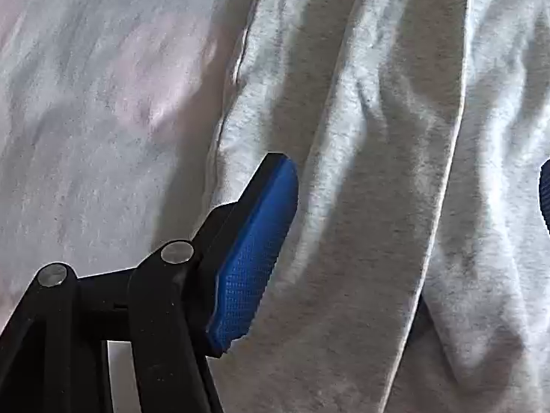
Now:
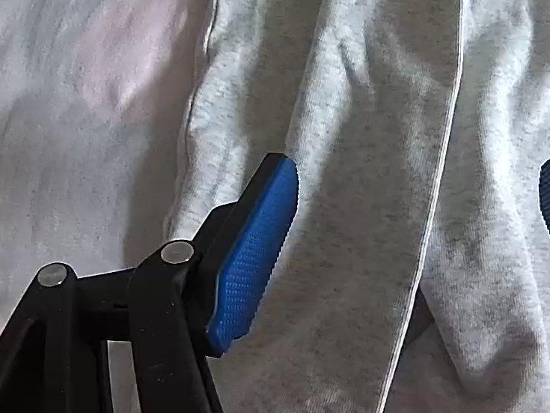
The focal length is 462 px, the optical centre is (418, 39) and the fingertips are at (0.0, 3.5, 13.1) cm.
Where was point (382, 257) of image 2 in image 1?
[390, 267]
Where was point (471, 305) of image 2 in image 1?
[465, 309]
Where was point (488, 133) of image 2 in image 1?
[484, 165]
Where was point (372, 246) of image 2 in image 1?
[381, 257]
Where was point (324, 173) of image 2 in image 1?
[340, 194]
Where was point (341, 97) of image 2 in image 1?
[357, 128]
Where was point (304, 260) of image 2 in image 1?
[319, 269]
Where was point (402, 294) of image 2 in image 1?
[407, 298]
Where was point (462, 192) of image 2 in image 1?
[460, 213]
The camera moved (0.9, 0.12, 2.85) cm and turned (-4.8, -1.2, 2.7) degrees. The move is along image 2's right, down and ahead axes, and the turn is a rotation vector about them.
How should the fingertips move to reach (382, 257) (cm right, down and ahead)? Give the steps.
Match in image 1: (390, 267)
Lens distortion: too large to triangulate
Depth by eye ≈ 15.0 cm
Right of the camera ≈ -1.2 cm
Down from the camera ≈ 7.7 cm
From the fingertips = (right, down, depth) − fingertips = (-1.2, 7.7, 15.0) − (0.0, 3.5, 13.1) = (-1.2, 4.2, 1.9) cm
Between the fingers? no
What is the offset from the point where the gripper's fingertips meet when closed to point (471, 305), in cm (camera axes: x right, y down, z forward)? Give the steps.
Match in image 1: (465, 309)
Lens distortion: too large to triangulate
Depth by eye ≈ 14.3 cm
Right of the camera ≈ 1.9 cm
Down from the camera ≈ 9.4 cm
From the fingertips = (right, down, depth) − fingertips = (1.9, 9.4, 14.3) − (0.0, 3.5, 13.1) = (1.9, 5.9, 1.2) cm
Between the fingers? no
